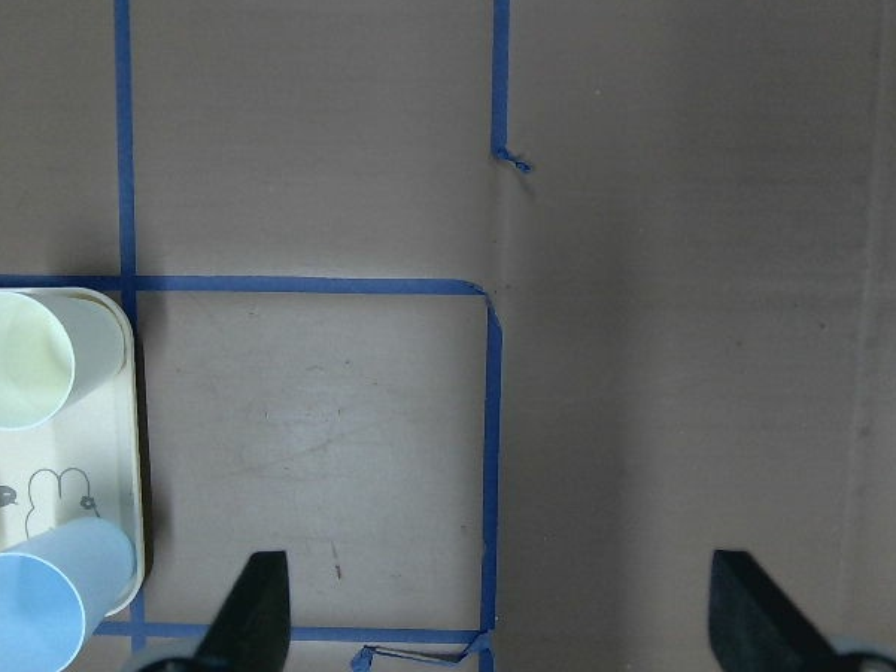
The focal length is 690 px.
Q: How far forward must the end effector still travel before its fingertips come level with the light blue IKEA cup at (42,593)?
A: Something like 0.264 m.
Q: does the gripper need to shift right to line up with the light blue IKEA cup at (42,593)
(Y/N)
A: N
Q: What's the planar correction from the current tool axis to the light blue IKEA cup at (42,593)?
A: It's 0.278 m to the left and 0.151 m down in the gripper's frame.
